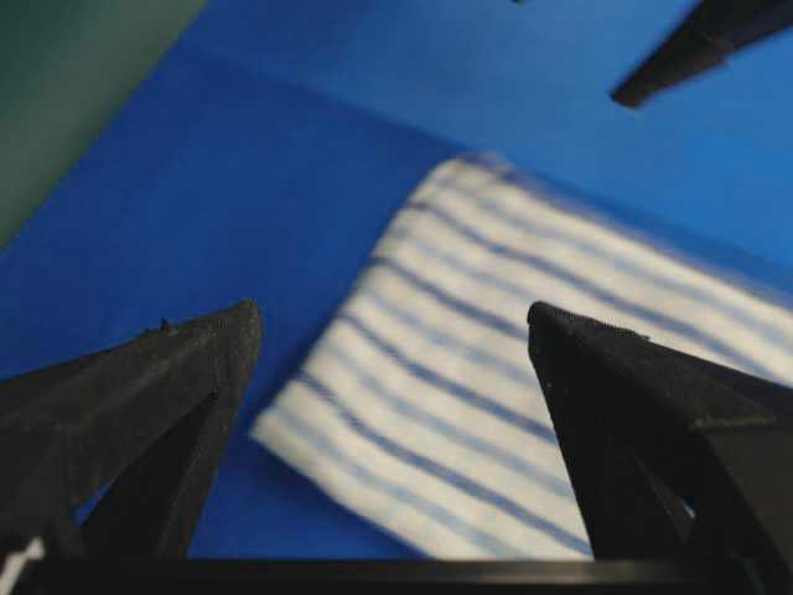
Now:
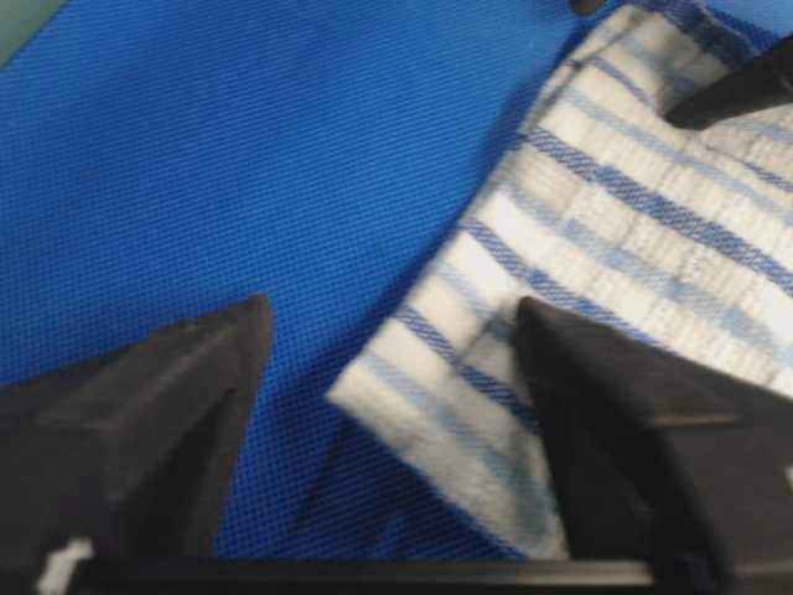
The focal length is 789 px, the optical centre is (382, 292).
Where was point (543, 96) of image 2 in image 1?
[392, 230]
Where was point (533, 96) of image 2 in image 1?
[386, 230]
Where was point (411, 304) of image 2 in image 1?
[309, 370]
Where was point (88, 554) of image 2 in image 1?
on the gripper
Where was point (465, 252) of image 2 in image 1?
[340, 336]
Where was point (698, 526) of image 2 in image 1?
on the gripper
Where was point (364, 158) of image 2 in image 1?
[276, 277]
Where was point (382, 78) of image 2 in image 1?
[287, 223]
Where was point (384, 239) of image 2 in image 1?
[289, 330]
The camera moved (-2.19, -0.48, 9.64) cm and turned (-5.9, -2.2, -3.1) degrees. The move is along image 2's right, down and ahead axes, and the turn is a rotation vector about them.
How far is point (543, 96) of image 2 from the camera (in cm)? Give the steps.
Same point in image 1: (392, 230)
Lens distortion: small
With the camera's turn undone = (392, 230) rotated by (5.9, 2.2, 3.1) degrees = (428, 149)
Shift in x = 428 − 543 = -115 px
Pixels from centre = 428 − 382 = 46 px
Depth = (focal length × move right − pixels from centre × move ahead) ÷ shift = (789 × (-2.19) − 46 × 9.64) ÷ (-115) = (-1727.91 − 443.44) ÷ (-115) = -2171.35 ÷ (-115) = 18.9 cm
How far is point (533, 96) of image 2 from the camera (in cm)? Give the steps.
Same point in image 1: (386, 230)
Lens distortion: small
With the camera's turn undone = (386, 230) rotated by (5.9, 2.2, 3.1) degrees = (422, 148)
Shift in x = 422 − 533 = -111 px
Pixels from centre = 422 − 382 = 40 px
Depth = (focal length × move right − pixels from centre × move ahead) ÷ shift = (789 × (-2.19) − 40 × 9.64) ÷ (-111) = (-1727.91 − 385.6) ÷ (-111) = -2113.51 ÷ (-111) = 19.0 cm
